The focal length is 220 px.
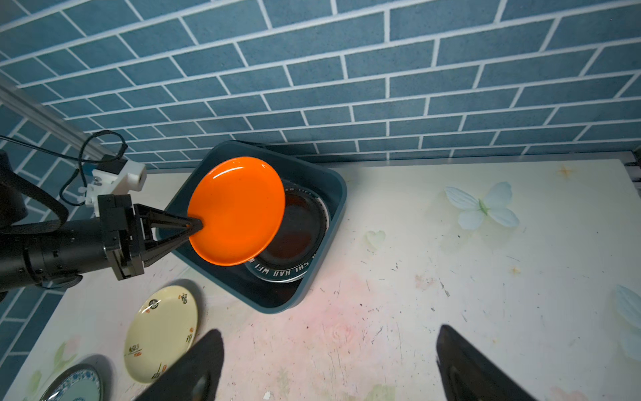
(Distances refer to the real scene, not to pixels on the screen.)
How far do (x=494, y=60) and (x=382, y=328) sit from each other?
1.271 ft

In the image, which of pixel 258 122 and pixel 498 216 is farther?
pixel 258 122

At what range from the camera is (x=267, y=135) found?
0.487 meters

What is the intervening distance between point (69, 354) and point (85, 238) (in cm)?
42.7

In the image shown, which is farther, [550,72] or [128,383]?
[128,383]

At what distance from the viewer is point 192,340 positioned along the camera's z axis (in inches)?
15.65

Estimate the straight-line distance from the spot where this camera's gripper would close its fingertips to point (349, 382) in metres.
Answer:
0.300

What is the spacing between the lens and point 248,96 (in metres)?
0.409

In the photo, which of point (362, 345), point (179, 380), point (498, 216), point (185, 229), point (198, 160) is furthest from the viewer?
point (198, 160)

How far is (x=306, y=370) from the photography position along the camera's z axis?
0.346 metres

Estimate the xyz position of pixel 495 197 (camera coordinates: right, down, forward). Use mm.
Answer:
(302, -17, 396)

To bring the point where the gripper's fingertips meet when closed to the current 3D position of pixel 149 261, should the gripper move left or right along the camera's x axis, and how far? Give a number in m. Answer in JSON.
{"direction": "left", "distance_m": 0.205}

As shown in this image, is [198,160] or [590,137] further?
[198,160]

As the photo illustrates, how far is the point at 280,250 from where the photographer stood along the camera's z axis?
41.0 cm

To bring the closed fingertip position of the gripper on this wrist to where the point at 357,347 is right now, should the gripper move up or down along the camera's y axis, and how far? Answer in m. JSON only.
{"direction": "down", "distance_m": 0.148}

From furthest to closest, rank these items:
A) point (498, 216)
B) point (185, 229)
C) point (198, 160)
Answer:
point (198, 160) > point (498, 216) > point (185, 229)

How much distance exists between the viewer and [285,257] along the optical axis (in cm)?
40.1

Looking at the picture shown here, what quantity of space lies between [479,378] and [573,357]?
37.2 cm

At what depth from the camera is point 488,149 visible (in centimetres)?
43.6

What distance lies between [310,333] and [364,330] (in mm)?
88

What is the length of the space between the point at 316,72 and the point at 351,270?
309 mm

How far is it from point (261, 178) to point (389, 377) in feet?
1.073

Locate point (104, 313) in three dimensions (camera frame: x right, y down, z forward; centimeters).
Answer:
(-46.5, 20.9, 47.6)

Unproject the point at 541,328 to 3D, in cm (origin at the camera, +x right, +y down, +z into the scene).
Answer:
(29.5, 15.2, 30.5)

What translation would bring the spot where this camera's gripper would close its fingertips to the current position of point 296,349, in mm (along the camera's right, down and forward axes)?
(-44, 161, 267)

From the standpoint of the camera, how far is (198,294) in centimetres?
44.6

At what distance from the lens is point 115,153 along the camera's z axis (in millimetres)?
631
